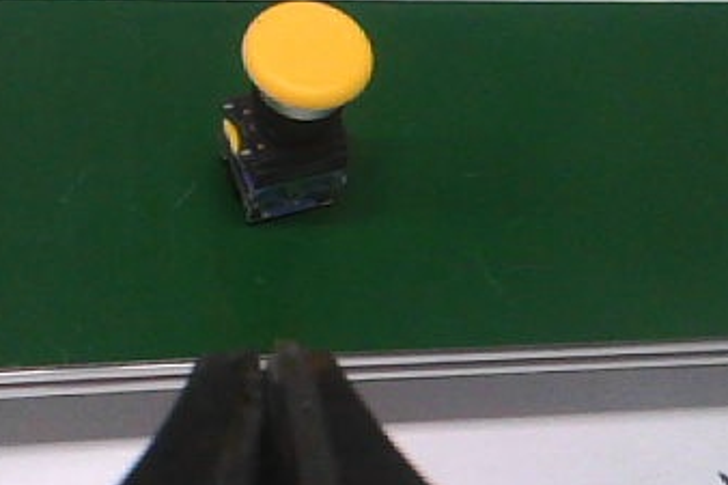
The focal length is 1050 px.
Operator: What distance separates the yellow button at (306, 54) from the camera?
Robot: 0.305 m
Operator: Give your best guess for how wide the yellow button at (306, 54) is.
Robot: 0.037 m
